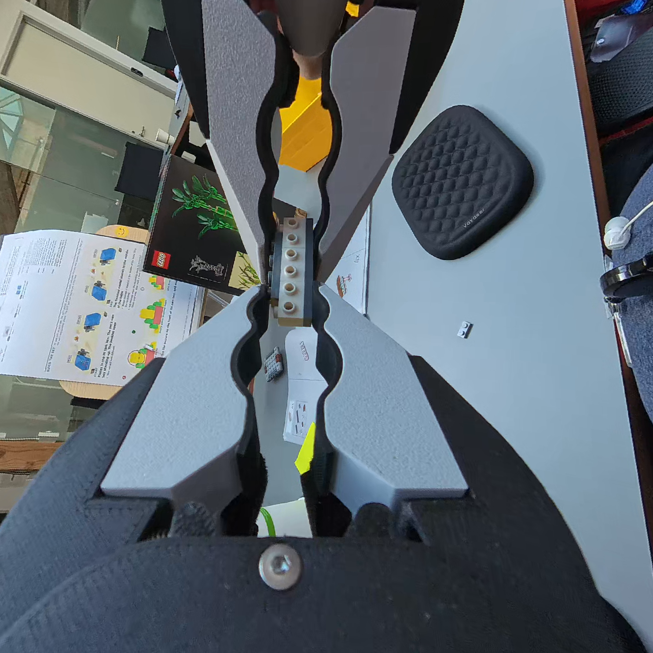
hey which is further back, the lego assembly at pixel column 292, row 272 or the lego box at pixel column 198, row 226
The lego box.
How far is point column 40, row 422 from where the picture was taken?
3406mm.
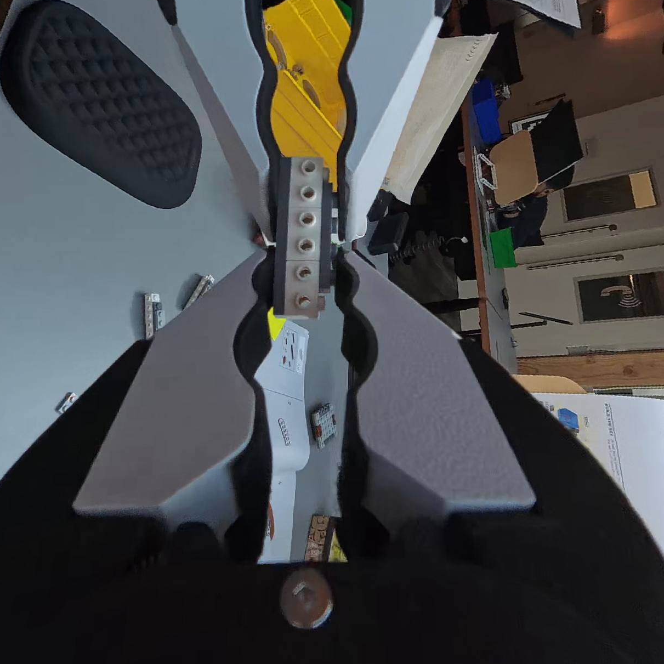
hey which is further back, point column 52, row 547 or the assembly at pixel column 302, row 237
The assembly at pixel column 302, row 237.
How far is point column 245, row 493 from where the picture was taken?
75mm.
